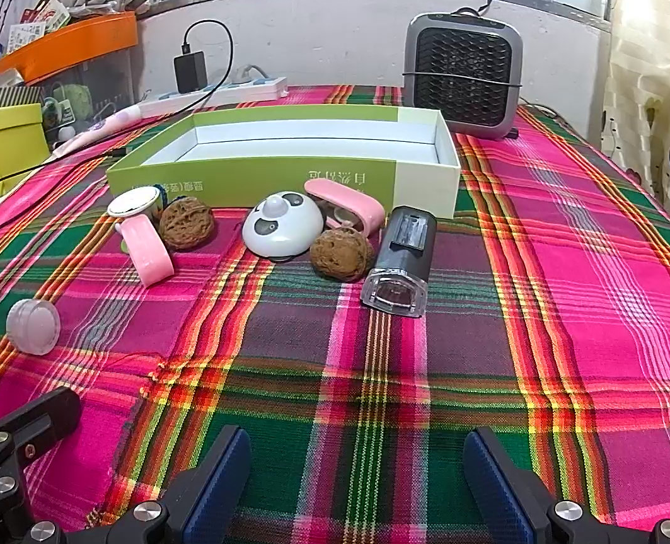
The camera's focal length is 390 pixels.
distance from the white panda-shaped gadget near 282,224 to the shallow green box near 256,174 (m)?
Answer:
0.052 metres
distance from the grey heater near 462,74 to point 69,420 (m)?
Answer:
0.401 metres
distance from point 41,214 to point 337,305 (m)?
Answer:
0.323 metres
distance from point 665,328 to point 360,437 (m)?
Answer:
0.176 metres
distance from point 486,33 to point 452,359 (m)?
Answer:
0.328 metres
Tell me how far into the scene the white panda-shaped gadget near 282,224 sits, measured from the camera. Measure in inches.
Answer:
7.8 inches
